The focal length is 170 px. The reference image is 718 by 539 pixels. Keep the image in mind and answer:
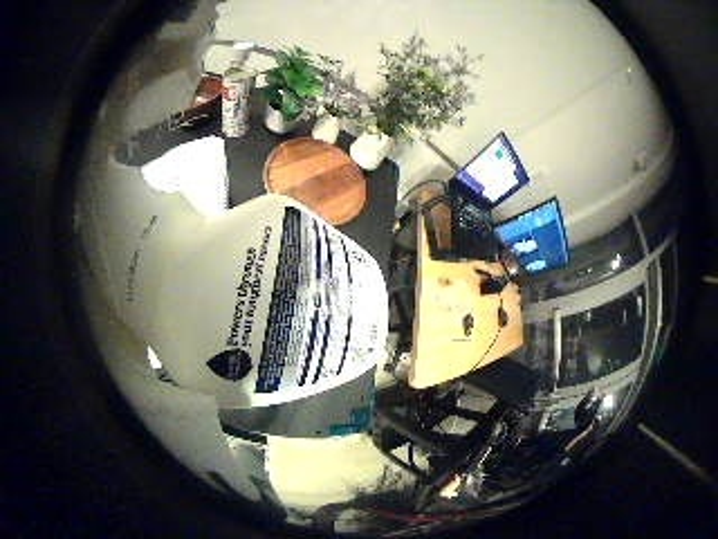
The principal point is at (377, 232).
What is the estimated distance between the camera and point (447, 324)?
522 millimetres

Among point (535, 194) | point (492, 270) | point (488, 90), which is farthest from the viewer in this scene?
point (492, 270)

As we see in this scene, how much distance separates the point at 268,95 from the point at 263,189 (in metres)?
0.243

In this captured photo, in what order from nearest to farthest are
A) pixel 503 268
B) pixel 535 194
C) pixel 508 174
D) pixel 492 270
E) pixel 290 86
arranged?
pixel 290 86 < pixel 508 174 < pixel 535 194 < pixel 492 270 < pixel 503 268

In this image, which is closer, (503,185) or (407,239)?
(503,185)

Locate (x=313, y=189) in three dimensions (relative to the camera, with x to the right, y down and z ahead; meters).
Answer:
(-0.162, -0.087, 0.373)

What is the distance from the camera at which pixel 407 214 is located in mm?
585

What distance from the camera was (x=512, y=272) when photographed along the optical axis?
105.3cm

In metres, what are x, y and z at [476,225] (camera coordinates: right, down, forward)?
(0.357, -0.005, 0.590)

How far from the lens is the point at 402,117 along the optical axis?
0.328 m

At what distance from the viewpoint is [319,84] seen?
301 mm

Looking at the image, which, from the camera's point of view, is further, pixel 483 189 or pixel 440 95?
pixel 483 189

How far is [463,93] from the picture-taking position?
28.7 cm

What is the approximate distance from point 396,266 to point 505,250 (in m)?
0.778

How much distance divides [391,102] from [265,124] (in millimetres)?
354

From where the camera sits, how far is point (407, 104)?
31.3 centimetres

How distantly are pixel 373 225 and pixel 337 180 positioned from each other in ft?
0.526

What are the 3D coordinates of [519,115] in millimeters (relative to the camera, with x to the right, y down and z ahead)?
(482, -392, 410)

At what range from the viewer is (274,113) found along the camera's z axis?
32.7 centimetres

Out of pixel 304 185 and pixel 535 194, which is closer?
pixel 304 185

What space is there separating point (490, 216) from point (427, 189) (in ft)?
1.054

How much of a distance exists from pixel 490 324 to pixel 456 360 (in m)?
0.346

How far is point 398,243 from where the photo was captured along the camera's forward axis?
4.500ft
